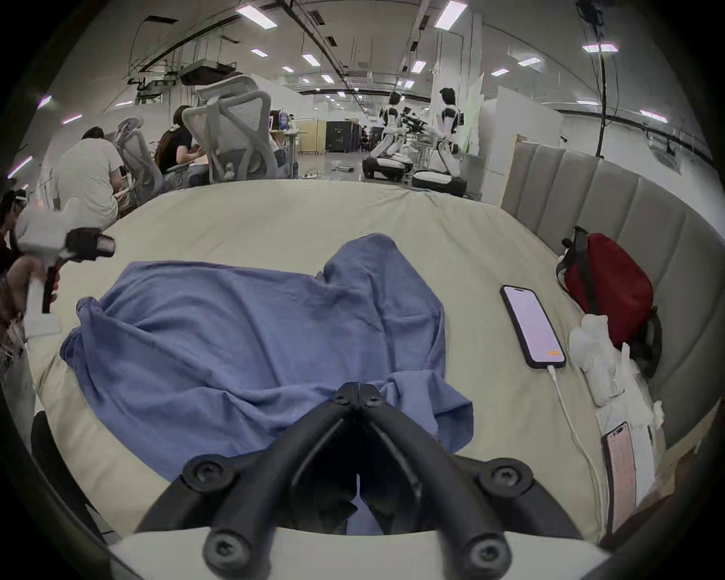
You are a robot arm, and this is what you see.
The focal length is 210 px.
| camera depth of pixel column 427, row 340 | 227 millimeters |
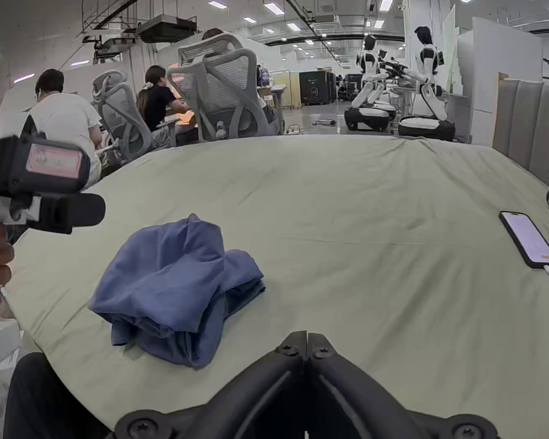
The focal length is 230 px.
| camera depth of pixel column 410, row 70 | 1954 millimeters |
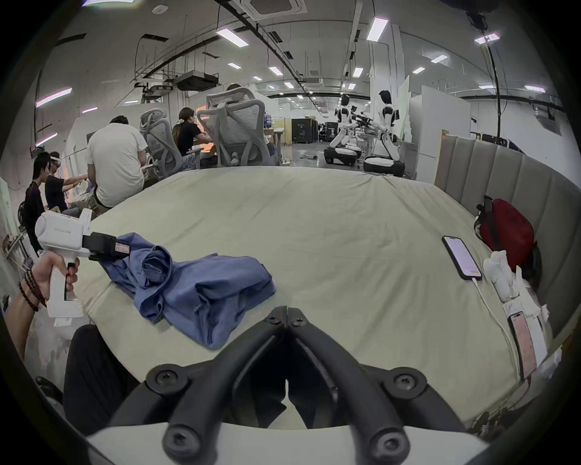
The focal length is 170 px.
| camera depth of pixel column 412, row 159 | 2392 millimeters |
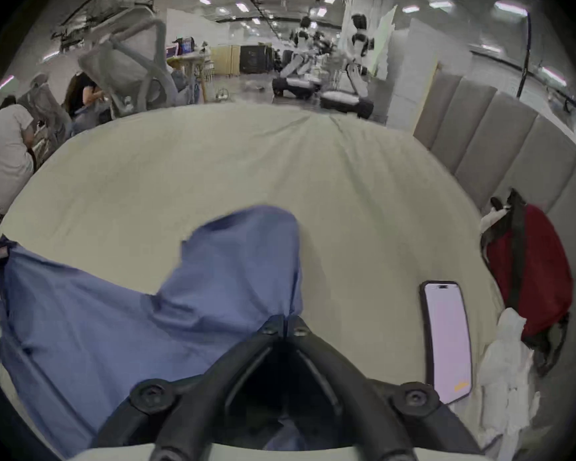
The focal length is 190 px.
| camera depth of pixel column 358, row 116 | 2047 millimeters |
